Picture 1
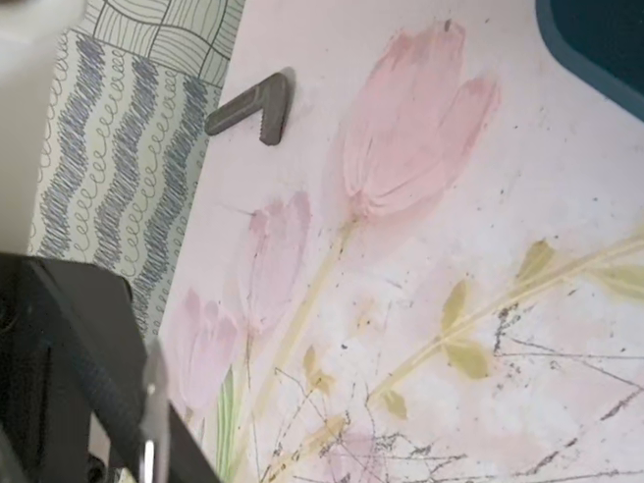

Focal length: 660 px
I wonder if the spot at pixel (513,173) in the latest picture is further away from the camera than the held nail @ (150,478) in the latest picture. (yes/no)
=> yes
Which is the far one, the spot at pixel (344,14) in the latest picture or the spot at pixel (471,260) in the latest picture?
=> the spot at pixel (344,14) in the latest picture
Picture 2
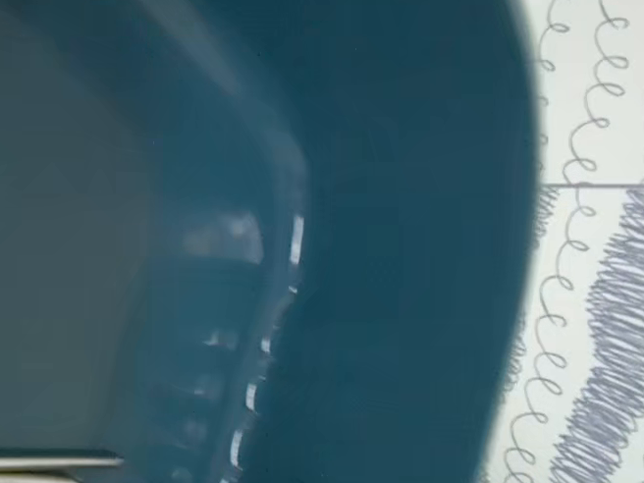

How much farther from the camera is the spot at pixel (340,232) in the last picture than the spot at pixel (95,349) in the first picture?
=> 0.086m
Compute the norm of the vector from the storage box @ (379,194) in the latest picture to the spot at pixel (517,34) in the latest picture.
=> 0.047m
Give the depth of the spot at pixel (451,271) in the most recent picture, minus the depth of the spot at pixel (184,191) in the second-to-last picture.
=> -0.496m
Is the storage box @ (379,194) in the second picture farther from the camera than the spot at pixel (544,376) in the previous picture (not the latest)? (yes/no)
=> no
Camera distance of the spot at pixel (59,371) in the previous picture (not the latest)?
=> 0.122m
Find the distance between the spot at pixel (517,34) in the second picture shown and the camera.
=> 0.157m
